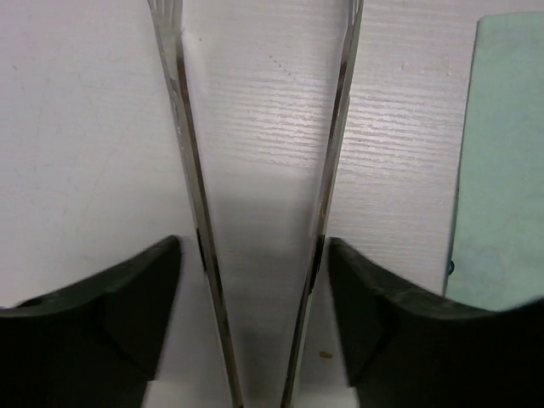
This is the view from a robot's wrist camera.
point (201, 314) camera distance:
6.5 inches.
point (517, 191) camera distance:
5.9 inches.
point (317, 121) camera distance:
6.1 inches.
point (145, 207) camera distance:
6.4 inches.
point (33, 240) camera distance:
6.5 inches.
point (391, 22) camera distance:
5.9 inches.
